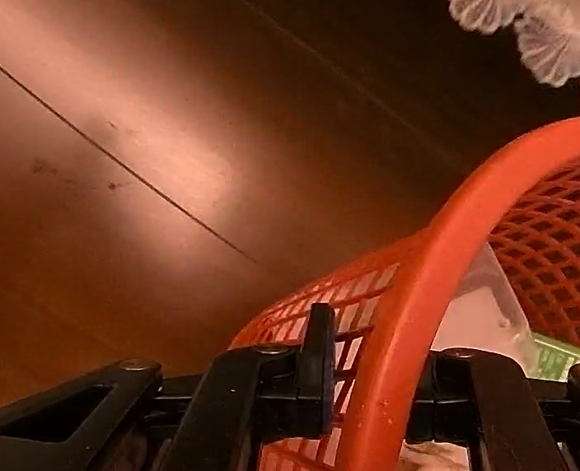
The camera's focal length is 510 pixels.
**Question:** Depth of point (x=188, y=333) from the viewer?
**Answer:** ~12.2 inches.

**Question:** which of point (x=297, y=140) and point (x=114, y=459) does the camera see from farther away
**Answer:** Point (x=297, y=140).

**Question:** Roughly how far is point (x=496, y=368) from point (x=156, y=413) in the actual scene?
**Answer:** ~2.4 inches.

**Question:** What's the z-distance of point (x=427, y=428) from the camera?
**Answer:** ~3.7 inches.

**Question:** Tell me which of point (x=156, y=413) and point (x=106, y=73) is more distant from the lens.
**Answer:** Point (x=106, y=73).

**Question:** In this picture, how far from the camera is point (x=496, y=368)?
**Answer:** ~3.5 inches.

